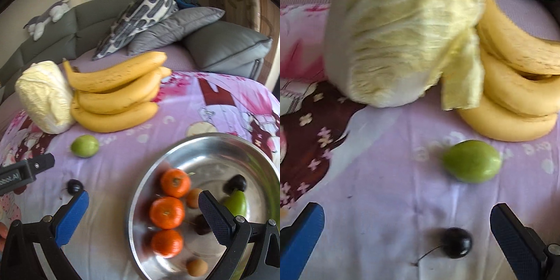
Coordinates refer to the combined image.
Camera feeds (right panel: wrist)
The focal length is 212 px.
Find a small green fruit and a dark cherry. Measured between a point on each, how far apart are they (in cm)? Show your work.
Small green fruit: at (471, 161), depth: about 17.1 cm
Dark cherry: at (458, 242), depth: about 15.4 cm
Gap in the image plane: about 6.6 cm
Depth gap = 17.1 - 15.4 = 1.7 cm
Total distance = sqrt(gap in the image plane^2 + depth gap^2) = sqrt(6.6^2 + 1.7^2) = 6.8 cm
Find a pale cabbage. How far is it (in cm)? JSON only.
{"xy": [404, 26], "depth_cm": 10.3}
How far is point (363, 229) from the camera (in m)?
0.166
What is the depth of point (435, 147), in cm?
20.0
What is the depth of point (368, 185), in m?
0.181
